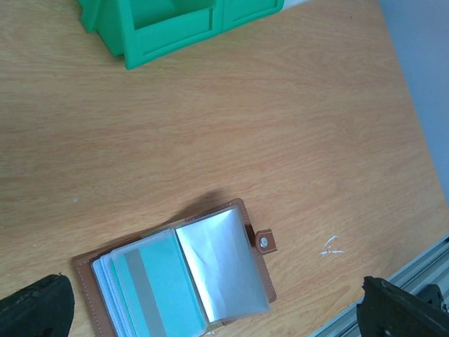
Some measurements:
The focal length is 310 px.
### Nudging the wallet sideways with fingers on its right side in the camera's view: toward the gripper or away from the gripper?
away from the gripper

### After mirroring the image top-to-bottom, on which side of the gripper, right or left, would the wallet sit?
left

